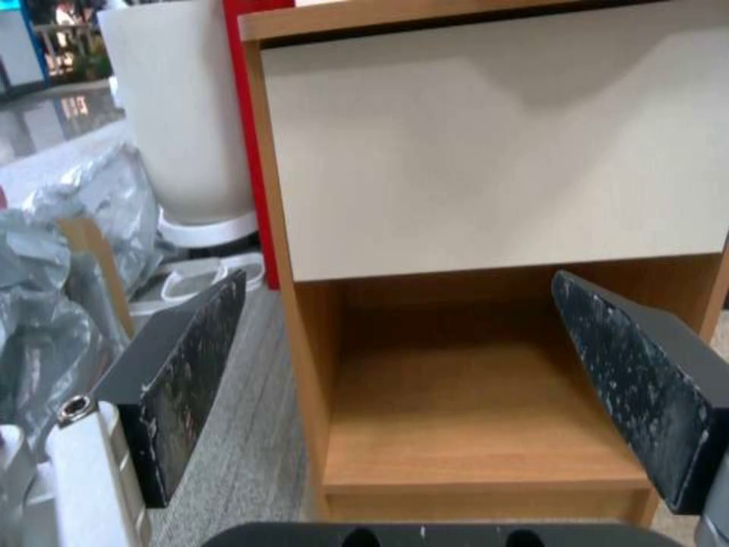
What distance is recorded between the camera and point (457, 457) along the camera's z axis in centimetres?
44.1

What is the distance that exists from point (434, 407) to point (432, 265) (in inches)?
8.95

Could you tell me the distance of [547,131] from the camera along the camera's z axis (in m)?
0.275

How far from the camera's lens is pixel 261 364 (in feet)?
2.343

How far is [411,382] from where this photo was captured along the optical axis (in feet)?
1.757

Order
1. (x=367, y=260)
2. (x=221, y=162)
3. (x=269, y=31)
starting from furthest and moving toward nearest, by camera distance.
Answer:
(x=221, y=162)
(x=367, y=260)
(x=269, y=31)

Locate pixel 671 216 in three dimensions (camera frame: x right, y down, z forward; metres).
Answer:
(0.246, -0.033, 0.293)

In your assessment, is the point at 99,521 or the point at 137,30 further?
the point at 137,30

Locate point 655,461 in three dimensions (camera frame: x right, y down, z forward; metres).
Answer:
(0.063, 0.031, 0.079)

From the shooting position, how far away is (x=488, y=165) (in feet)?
0.942

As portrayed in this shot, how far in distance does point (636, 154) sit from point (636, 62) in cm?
5.1

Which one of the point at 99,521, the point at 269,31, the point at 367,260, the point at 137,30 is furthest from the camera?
the point at 137,30

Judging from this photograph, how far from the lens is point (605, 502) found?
42.3 centimetres

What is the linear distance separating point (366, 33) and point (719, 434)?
252 mm

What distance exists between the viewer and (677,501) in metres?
0.074

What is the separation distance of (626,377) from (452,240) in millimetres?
230

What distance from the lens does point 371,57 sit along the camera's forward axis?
26.2 cm

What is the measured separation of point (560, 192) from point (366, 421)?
31.7cm

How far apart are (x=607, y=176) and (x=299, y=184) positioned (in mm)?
242

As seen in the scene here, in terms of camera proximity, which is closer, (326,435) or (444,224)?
(444,224)

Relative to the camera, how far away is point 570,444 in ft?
1.444

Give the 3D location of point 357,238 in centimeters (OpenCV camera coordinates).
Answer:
(-0.6, -2.2, 31.6)

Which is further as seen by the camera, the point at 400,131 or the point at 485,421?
the point at 485,421
